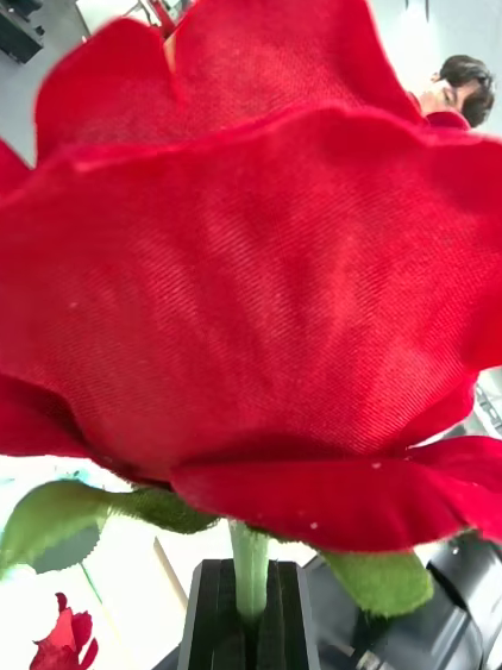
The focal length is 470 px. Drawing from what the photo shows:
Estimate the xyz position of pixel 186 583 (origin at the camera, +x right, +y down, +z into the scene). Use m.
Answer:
(-0.076, 0.293, 0.542)

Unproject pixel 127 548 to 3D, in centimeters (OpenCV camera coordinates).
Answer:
(-13.6, 23.6, 51.1)

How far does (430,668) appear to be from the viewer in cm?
16.2

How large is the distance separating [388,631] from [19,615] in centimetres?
21.3

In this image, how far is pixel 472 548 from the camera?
0.709ft

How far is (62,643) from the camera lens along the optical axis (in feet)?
1.059

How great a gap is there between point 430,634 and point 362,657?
0.030 metres

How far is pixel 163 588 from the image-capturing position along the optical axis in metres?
0.523

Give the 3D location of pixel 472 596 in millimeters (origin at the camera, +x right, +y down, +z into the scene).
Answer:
(92, 109, 191)

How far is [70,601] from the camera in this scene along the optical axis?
41.5 cm

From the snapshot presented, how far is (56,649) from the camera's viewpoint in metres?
0.317

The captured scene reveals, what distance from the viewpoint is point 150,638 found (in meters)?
0.468

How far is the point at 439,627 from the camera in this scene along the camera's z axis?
0.570 ft

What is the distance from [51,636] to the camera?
12.49 inches
